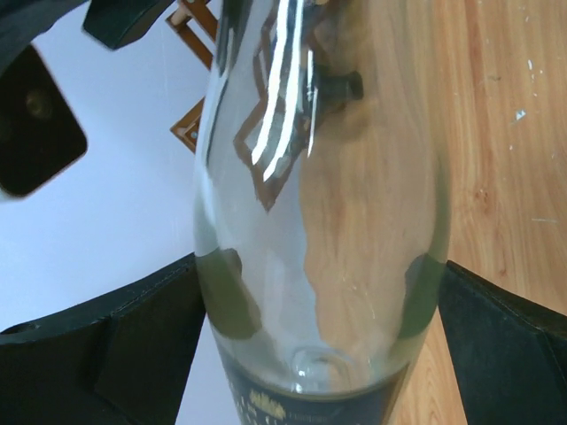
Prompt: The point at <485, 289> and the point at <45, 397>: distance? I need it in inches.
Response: About 4 inches apart.

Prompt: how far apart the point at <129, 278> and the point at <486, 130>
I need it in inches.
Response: Looks like 23 inches.

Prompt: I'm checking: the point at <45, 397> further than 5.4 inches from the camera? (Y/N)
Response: N

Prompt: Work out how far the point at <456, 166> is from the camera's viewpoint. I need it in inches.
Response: 15 inches.

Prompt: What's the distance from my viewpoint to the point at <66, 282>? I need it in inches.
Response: It's 25 inches away.

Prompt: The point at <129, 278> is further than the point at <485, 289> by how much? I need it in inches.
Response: It's 22 inches farther away.

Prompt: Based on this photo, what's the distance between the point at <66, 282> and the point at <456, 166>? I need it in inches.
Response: Best guess: 24 inches.

